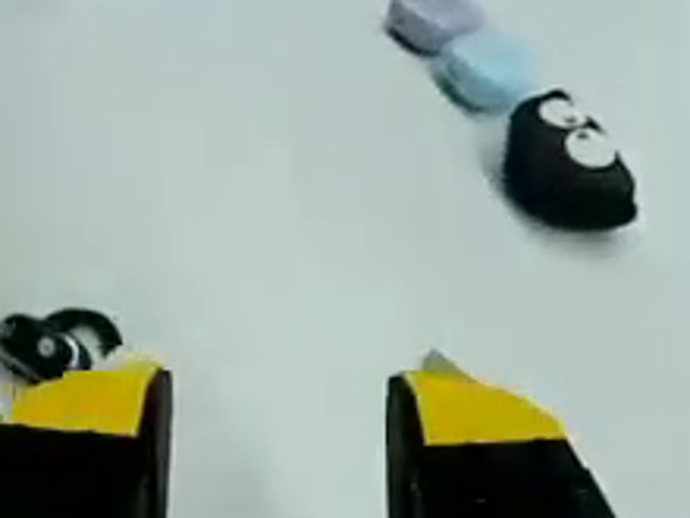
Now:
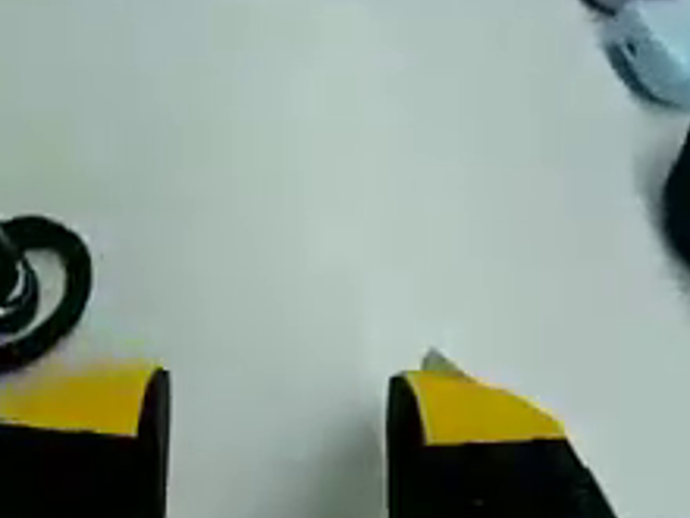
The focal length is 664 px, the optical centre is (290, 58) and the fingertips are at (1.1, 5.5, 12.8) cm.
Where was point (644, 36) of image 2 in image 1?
[461, 65]
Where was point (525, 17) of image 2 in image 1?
[358, 77]
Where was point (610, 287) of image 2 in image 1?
[477, 247]
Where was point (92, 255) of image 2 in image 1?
[113, 324]
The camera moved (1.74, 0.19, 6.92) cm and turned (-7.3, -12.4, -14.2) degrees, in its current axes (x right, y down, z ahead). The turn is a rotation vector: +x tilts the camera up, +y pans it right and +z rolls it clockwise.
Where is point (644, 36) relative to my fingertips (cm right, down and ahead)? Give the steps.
Match in image 1: (461, 65)
Lens distortion: too large to triangulate
Depth by eye ≈ 22.5 cm
Right of the camera ≈ 13.3 cm
Down from the camera ≈ -0.9 cm
From the fingertips = (right, down, depth) - fingertips = (13.3, -0.9, 22.5) - (1.1, 5.5, 12.8) = (12.2, -6.4, 9.7) cm
Would closing now pinch that exact spot? no
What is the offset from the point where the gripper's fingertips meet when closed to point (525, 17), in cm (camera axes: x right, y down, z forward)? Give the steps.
Match in image 1: (358, 77)
Lens distortion: too large to triangulate
Depth by eye ≈ 25.3 cm
Right of the camera ≈ 9.4 cm
Down from the camera ≈ -1.7 cm
From the fingertips = (right, down, depth) - fingertips = (9.4, -1.7, 25.3) - (1.1, 5.5, 12.8) = (8.3, -7.2, 12.5) cm
Would closing now pinch that exact spot? no
